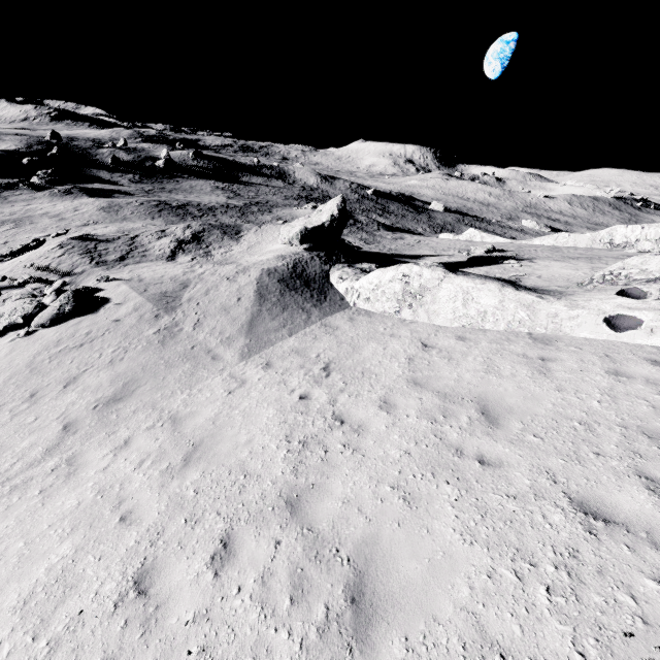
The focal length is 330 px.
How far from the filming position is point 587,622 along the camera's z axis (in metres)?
3.28

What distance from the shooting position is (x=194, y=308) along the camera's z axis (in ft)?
43.8

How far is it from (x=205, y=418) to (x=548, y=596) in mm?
7011

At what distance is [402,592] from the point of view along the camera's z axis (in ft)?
12.5

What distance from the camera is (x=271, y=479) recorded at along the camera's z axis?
5.84 metres

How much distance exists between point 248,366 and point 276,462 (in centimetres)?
467

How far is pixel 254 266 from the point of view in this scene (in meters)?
16.4

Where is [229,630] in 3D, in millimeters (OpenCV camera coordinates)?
(-1143, 3418, 3752)

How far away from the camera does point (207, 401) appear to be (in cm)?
873

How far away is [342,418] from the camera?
23.5ft

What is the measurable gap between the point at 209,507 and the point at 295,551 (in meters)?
1.79

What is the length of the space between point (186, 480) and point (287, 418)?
2.32m

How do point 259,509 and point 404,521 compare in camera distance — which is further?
point 259,509

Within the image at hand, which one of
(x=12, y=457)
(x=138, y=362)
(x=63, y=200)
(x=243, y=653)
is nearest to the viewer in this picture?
(x=243, y=653)

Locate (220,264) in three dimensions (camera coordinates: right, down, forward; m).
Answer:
(-6.63, -3.95, 19.91)

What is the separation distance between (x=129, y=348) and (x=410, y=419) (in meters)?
9.81

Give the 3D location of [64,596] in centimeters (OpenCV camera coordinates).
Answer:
(-357, 358, 444)

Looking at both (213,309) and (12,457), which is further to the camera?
(213,309)

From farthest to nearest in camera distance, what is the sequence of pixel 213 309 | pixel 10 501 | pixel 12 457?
pixel 213 309 > pixel 12 457 > pixel 10 501

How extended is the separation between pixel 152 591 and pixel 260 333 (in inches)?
329

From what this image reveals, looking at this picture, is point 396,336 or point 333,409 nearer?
point 333,409

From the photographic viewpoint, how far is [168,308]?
1384 centimetres

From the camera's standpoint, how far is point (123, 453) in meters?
7.23
